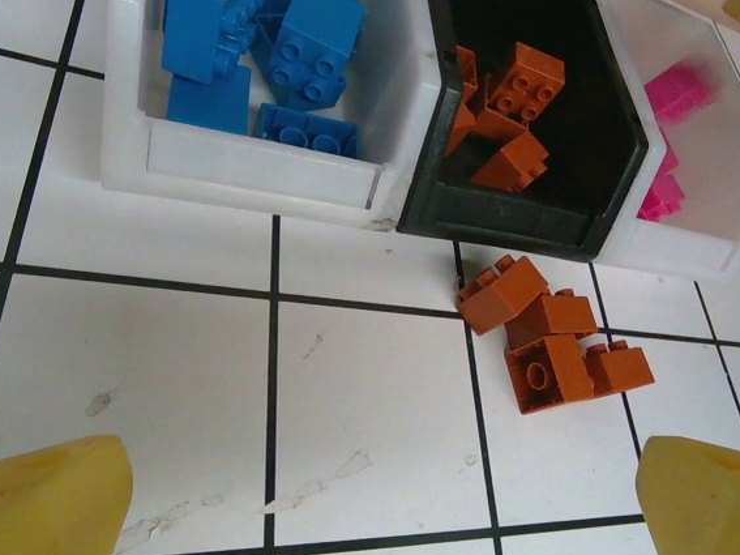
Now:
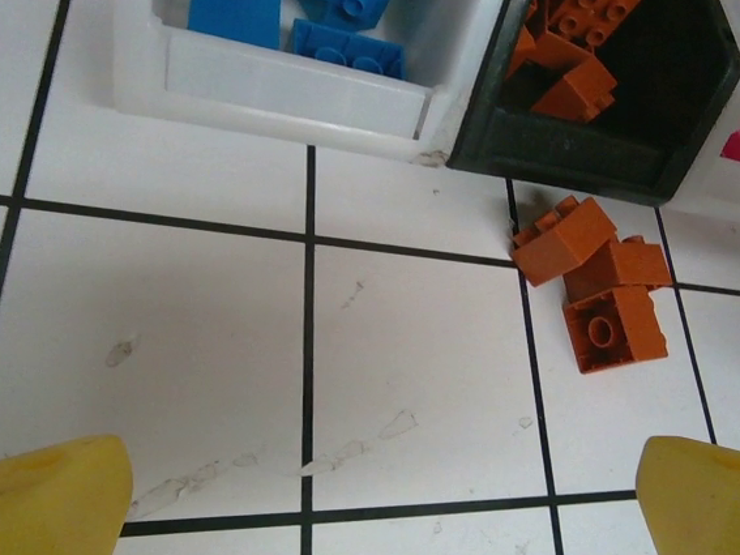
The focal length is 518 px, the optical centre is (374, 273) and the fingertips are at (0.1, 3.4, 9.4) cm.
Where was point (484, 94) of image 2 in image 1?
[426, 171]
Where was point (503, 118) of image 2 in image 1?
[443, 189]
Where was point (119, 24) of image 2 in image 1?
[107, 117]
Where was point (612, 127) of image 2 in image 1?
[544, 192]
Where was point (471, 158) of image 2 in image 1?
[417, 224]
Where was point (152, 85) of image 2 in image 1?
[135, 167]
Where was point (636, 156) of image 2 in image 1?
[563, 219]
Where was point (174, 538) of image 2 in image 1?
out of view
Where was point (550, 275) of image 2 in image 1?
[491, 326]
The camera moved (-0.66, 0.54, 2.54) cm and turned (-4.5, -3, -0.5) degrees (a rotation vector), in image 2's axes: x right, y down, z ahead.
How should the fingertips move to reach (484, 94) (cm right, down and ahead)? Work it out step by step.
Same point in image 1: (426, 171)
Lens distortion: small
With the camera's turn undone = (426, 171) rotated by (4.5, 3, 0.5) degrees = (456, 128)
Shift in y = 128 − 94 = 34 px
Pixels from centre = 128 − 273 = -145 px
Depth = (focal length × move down − pixels from centre × move ahead) ÷ shift = (518 × 0.54 − (-145) × 2.54) ÷ 34 = (279.72 − (-368.3)) ÷ 34 = 648.02 ÷ 34 = 19.1 cm
Right of the camera = (x − centre x) × depth ÷ focal length = (484 − 374) × 19.1 ÷ 518 = 4.1 cm
Down from the camera = (y − centre y) × depth ÷ focal length = (94 − 273) × 19.1 ÷ 518 = -6.6 cm
From the fingertips = (right, down, depth) − fingertips = (4.1, -6.6, 19.1) − (0.1, 3.4, 9.4) = (4.0, -10.0, 9.7) cm
If I closed now, would that point be between the fingertips? no
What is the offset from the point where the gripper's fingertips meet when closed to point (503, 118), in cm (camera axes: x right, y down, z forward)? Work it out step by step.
Same point in image 1: (443, 189)
Lens distortion: small
With the camera's turn undone = (443, 189) rotated by (4.5, 3, 0.5) degrees = (473, 146)
Shift in x = 473 − 503 = -30 px
Pixels from centre = 473 − 374 = 99 px
Depth = (focal length × move right − pixels from centre × move ahead) ÷ shift = (518 × (-0.66) − 99 × 2.54) ÷ (-30) = (-341.88 − 251.46) ÷ (-30) = -593.34 ÷ (-30) = 19.8 cm
Right of the camera = (x − centre x) × depth ÷ focal length = (503 − 374) × 19.8 ÷ 518 = 4.9 cm
Down from the camera = (y − centre y) × depth ÷ focal length = (118 − 273) × 19.8 ÷ 518 = -5.9 cm
From the fingertips = (right, down, depth) − fingertips = (4.9, -5.9, 19.8) − (0.1, 3.4, 9.4) = (4.8, -9.3, 10.4) cm
If I closed now, would that point be between the fingertips? no
